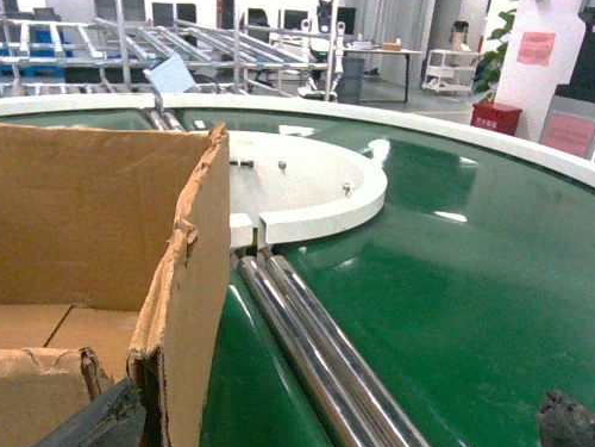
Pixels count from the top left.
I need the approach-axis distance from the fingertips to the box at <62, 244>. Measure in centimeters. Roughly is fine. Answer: 34
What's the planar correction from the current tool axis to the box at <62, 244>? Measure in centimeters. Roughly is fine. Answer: 24 to the left, then 12 down
